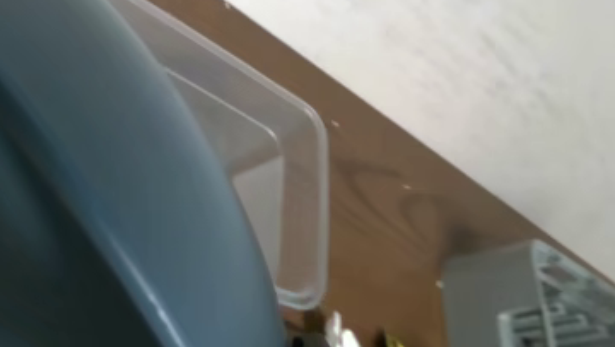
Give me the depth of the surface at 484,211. Close to 73.9 cm.
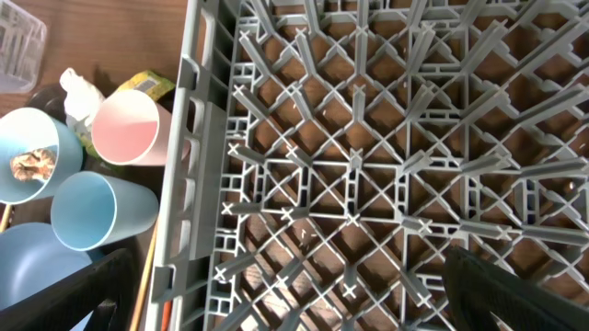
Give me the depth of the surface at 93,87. Close to 38.2 cm.
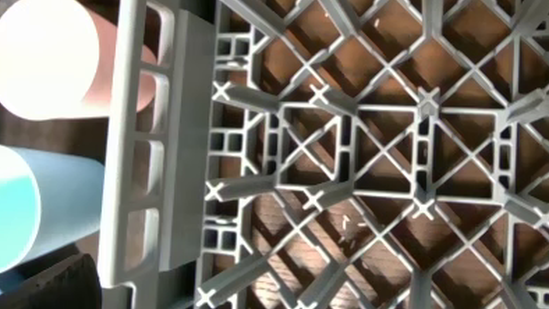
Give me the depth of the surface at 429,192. Close to 27.4 cm.
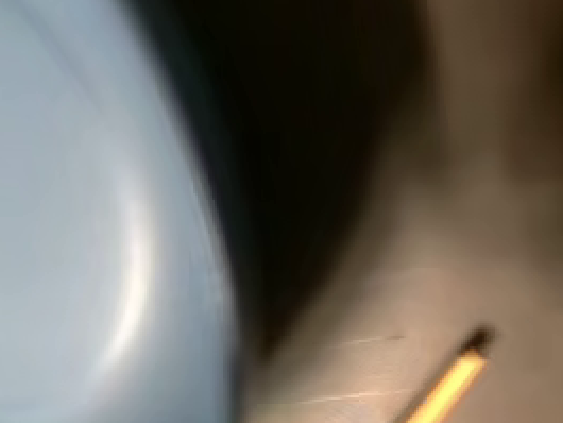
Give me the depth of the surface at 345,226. Close to 13.4 cm.
